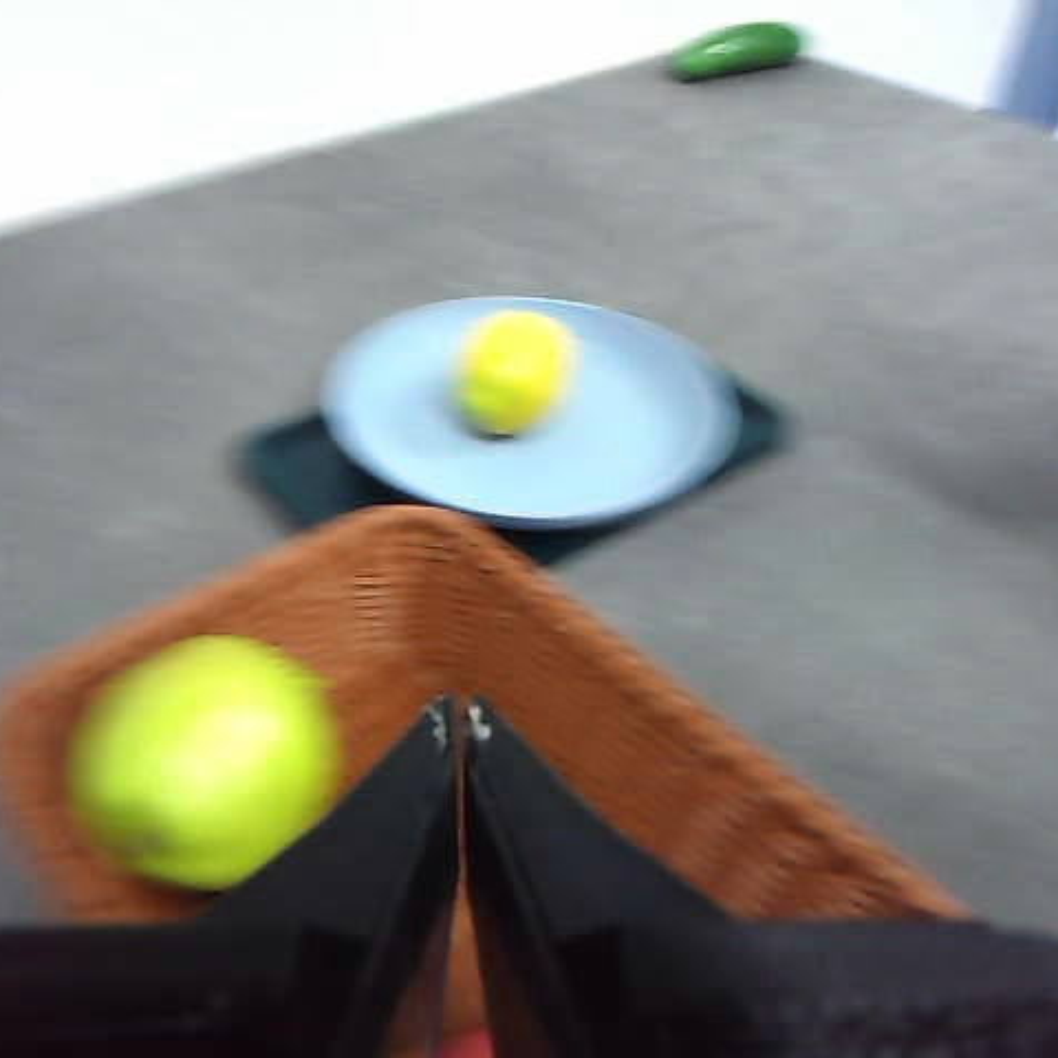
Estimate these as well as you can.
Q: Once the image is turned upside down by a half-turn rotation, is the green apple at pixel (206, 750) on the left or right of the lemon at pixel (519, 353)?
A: Right.
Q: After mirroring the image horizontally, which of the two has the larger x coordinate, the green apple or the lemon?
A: The green apple.
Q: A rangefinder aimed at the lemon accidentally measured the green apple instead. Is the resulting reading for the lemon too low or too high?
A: Too low.
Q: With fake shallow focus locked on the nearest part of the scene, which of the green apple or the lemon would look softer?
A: The lemon.
